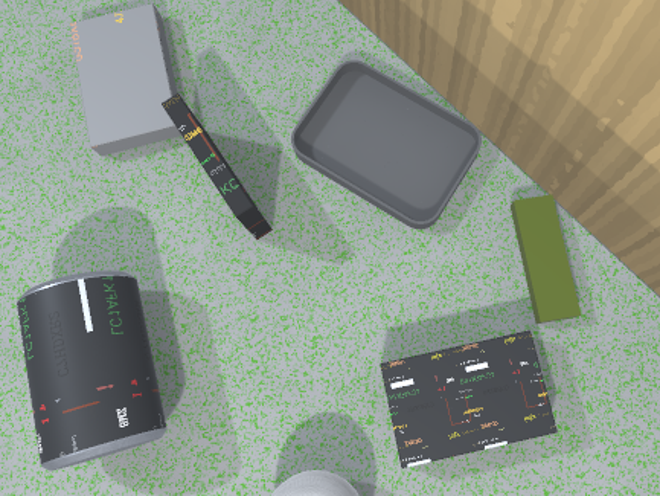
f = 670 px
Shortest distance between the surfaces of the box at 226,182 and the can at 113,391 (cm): 8.0 cm
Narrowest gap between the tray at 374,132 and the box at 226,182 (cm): 4.6 cm
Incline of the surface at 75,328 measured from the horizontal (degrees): 14 degrees
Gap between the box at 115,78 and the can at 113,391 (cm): 10.4 cm
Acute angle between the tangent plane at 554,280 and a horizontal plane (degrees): 0 degrees
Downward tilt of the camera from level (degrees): 77 degrees
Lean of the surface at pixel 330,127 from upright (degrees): 90 degrees
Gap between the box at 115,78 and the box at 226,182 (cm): 0.6 cm
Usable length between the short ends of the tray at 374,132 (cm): 12.2 cm
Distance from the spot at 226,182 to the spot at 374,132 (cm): 13.1 cm
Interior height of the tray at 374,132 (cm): 1.4 cm
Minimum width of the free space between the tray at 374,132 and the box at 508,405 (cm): 8.9 cm
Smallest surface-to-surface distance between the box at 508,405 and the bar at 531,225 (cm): 1.2 cm
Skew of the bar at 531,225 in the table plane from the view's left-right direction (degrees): 82 degrees
